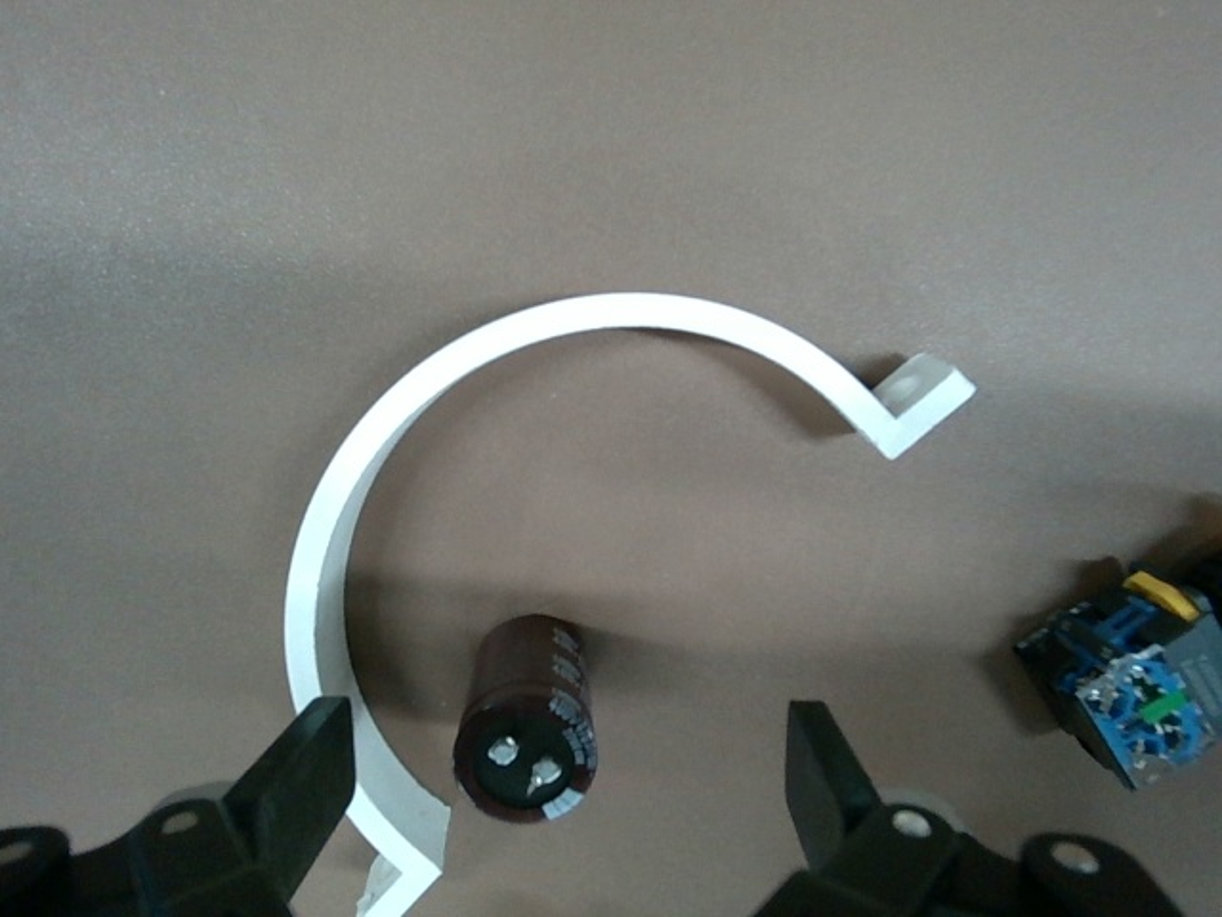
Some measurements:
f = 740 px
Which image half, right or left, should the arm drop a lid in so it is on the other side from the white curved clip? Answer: right
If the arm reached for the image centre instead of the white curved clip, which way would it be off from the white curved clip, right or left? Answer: right
